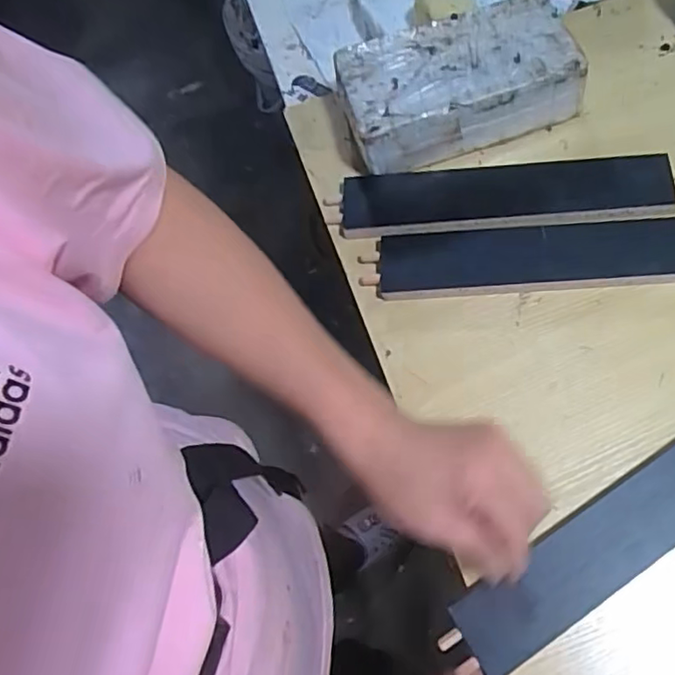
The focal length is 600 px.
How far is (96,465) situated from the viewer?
0.254m

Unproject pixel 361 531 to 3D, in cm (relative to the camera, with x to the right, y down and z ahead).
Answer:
(6.2, 39.4, 122.7)

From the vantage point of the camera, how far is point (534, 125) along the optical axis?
1.720 ft

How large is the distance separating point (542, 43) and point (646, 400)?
0.316 meters

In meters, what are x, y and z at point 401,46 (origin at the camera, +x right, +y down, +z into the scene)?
(0.061, -0.250, 0.523)

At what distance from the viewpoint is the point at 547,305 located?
0.468 metres

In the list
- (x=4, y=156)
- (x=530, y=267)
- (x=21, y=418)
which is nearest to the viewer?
(x=21, y=418)

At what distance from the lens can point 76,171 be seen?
30.8 cm

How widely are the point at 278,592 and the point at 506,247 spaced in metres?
0.305

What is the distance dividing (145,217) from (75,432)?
0.163 m

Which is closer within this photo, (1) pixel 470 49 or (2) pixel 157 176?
(2) pixel 157 176

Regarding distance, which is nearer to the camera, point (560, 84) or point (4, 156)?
point (4, 156)

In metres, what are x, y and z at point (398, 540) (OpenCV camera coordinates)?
(0.134, 0.411, 1.203)

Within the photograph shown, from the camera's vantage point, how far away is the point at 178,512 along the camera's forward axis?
29.7 cm

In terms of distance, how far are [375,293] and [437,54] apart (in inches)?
8.27

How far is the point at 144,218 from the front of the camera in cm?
37.5

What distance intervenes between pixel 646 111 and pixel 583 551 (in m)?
0.401

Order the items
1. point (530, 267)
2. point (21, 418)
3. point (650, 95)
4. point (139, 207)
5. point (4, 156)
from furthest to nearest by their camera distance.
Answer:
point (650, 95), point (530, 267), point (139, 207), point (4, 156), point (21, 418)

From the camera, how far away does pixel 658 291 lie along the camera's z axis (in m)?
0.446

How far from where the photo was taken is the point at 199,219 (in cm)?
40.0

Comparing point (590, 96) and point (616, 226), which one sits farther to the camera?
point (590, 96)

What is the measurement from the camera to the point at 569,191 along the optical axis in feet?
1.575

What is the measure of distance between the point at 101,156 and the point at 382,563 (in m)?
1.068
